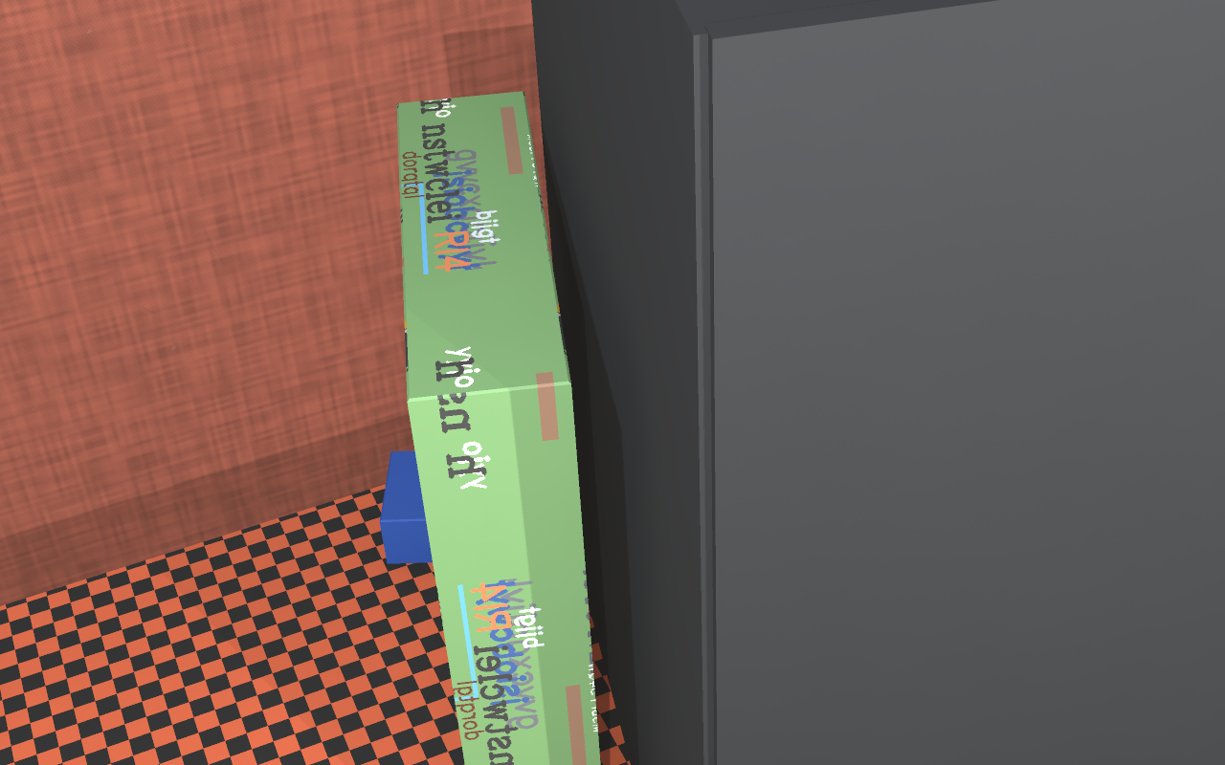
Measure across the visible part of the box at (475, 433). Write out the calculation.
Actual size: about 5.2 cm
Edges: (413, 439), (573, 426)
Size in the image = sqrt((573 - 413)^2 + (439 - 426)^2) = 161 px
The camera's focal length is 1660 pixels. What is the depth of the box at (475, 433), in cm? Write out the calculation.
Distance from the camera = focal length * actual size / size in the image = 1660 * 5.2 / 161 = 53.6 cm
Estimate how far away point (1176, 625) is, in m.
0.540
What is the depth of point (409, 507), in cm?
86.9
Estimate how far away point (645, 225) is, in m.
0.483
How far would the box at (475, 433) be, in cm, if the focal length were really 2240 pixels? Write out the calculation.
Distance from the camera = focal length * actual size / size in the image = 2240 * 5.2 / 161 = 72.3 cm
